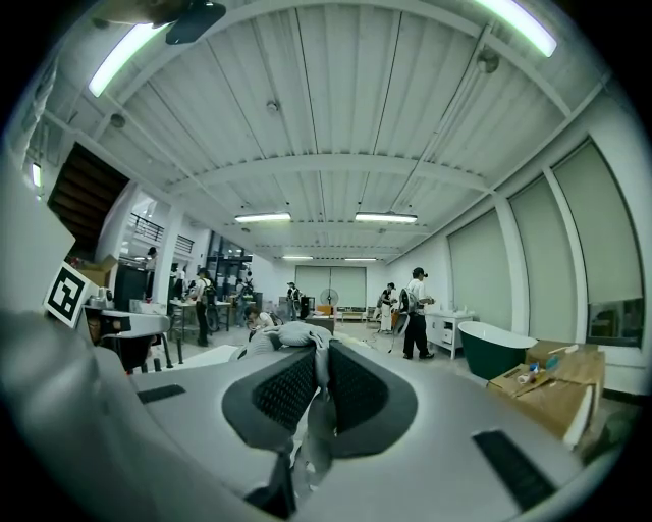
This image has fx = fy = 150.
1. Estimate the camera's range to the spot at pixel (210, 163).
173.7 centimetres
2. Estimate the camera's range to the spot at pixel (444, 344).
237.5 centimetres
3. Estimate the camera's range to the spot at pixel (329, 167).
177.9 centimetres
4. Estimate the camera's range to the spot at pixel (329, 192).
258.3 centimetres
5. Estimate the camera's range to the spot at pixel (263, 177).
218.7 centimetres
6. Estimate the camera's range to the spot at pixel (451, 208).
263.3 centimetres
